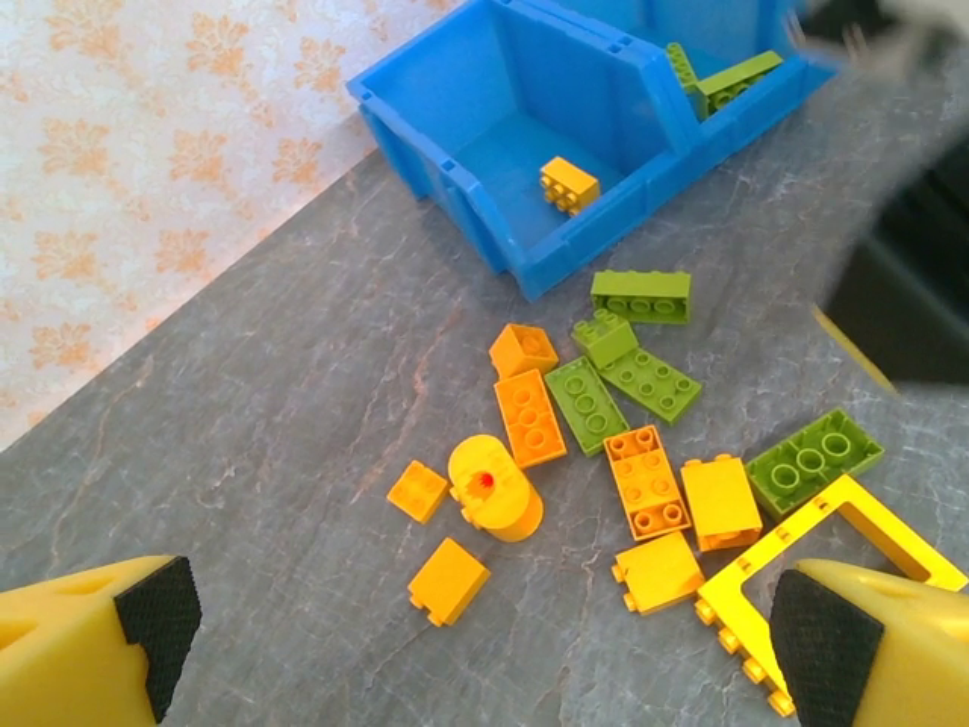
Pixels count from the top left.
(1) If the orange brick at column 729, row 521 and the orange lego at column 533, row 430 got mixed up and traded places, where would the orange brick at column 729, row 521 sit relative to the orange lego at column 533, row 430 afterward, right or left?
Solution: left
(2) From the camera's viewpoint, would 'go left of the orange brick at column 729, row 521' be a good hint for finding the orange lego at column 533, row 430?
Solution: yes
